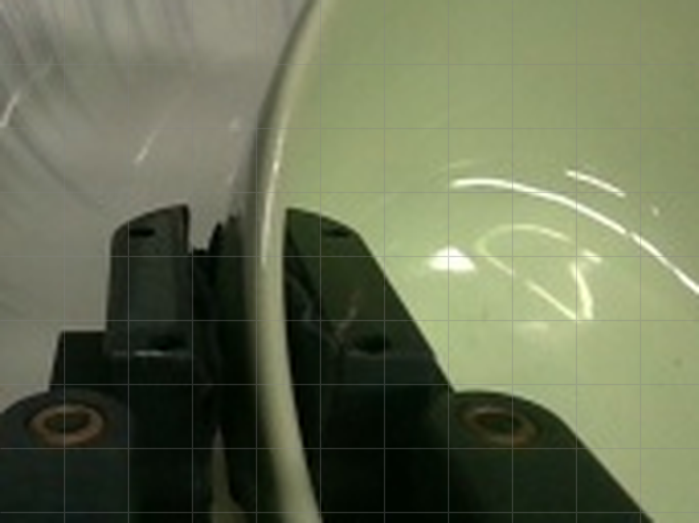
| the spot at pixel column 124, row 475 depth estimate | 6.5 cm |
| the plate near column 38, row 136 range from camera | 11.8 cm |
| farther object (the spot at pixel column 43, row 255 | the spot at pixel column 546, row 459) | the spot at pixel column 43, row 255 |
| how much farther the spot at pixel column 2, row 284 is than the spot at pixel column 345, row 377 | 3.5 cm |
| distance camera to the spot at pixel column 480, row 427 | 7.7 cm |
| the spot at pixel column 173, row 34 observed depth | 13.5 cm |
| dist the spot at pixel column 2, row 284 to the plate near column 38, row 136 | 2.1 cm |
